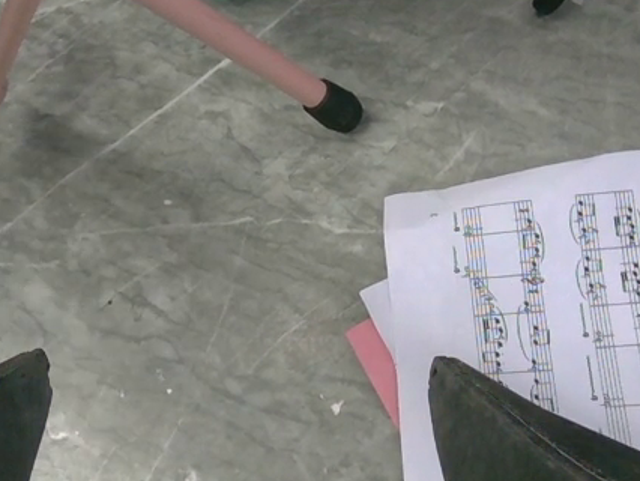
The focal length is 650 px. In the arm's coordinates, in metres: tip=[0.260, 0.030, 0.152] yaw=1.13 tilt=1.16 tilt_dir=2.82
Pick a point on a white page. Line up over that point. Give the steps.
White page: at (564, 214)
Going straight down, the gripper lands at: (336, 421)
Offset right in the picture ≈ 0.101 m
Offset up in the picture ≈ 0.083 m
Picture right, in the arm's axes = (cos(yaw), sin(yaw)) = (cos(1.13), sin(1.13)) = (0.427, 0.904)
Picture up, in the arm's axes = (-sin(yaw), cos(yaw)) = (-0.904, 0.427)
Move = offset right × picture right + offset up × picture up = 0.101 × (0.427, 0.904) + 0.083 × (-0.904, 0.427) = (-0.032, 0.127) m
Target = tip + move = (0.260, 0.030) + (-0.032, 0.127) = (0.228, 0.157) m
Length of the move = √((-0.032)² + 0.127²) = 0.131 m
Lined up to begin with (within 0.02 m)? 0.131 ≥ 0.02, so no
